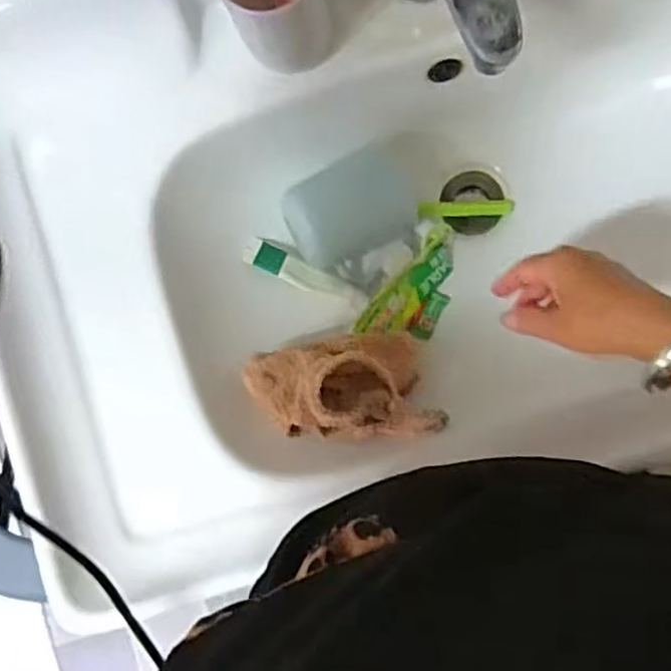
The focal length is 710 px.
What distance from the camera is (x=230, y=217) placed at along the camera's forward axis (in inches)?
24.80

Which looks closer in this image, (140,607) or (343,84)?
(140,607)

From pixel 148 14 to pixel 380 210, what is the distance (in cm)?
25.1

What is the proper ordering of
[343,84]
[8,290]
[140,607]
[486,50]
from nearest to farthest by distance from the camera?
[486,50] → [140,607] → [8,290] → [343,84]

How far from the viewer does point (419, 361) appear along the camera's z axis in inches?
24.10

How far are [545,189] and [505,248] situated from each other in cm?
6.3

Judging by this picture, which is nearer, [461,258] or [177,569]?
[177,569]

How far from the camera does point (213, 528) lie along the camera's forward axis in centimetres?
54.8

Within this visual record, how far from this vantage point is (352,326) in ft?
2.003

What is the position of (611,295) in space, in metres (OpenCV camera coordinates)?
(0.171, -0.024, 0.436)

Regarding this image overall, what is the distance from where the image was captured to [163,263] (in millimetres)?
575

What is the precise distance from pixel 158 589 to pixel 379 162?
0.414 meters

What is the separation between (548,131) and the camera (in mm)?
639

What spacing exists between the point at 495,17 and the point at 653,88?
22.3cm

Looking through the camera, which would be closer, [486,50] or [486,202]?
[486,50]

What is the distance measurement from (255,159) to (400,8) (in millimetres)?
170

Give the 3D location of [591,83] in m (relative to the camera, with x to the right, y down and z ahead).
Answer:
(0.217, -0.212, 0.614)

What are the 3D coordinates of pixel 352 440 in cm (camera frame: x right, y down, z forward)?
(1.4, 8.6, 56.8)

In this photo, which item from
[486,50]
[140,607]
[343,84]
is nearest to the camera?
[486,50]

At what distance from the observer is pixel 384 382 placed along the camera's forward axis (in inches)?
22.07

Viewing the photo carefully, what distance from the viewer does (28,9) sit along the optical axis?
1.801 ft

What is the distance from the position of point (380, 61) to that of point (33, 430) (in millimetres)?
413

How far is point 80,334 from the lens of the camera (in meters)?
0.570
